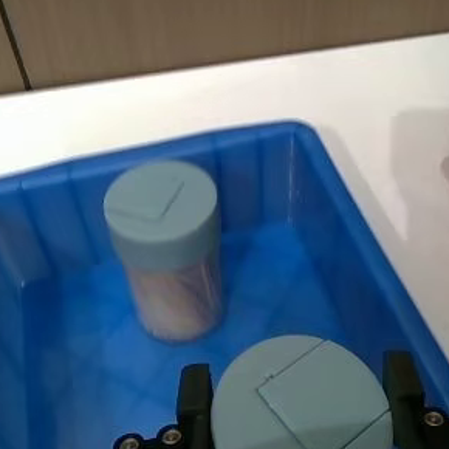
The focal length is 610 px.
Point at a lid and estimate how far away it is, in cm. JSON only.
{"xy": [158, 206], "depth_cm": 26.2}
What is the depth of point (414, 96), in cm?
47.2
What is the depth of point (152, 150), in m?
0.31
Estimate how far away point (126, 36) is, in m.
0.47
